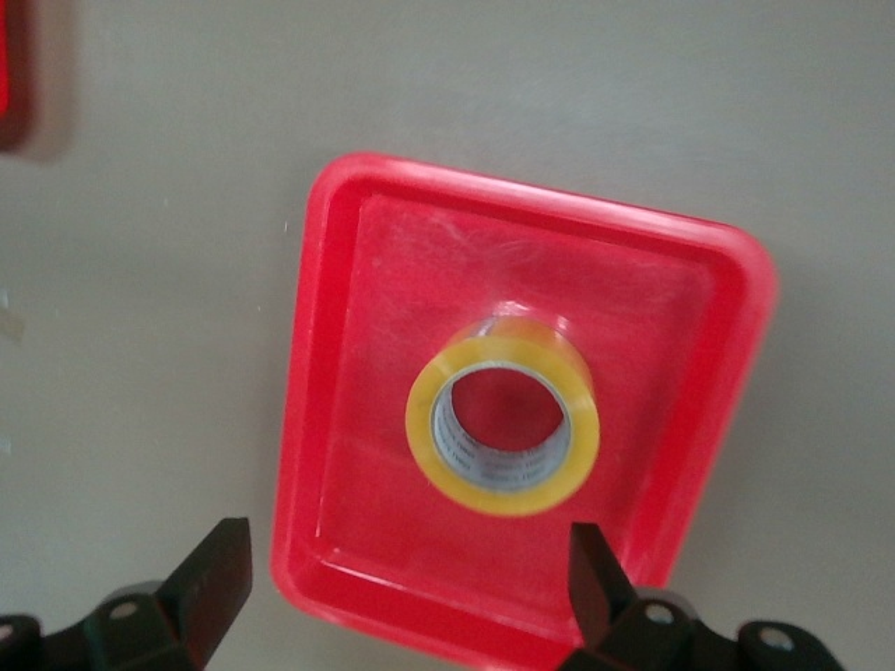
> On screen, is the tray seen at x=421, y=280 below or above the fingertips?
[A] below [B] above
[B]
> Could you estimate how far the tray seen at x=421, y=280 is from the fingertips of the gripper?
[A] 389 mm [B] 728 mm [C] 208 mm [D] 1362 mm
[C]
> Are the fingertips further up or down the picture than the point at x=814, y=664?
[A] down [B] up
[B]
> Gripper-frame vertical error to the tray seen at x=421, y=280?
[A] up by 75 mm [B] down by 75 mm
[A]
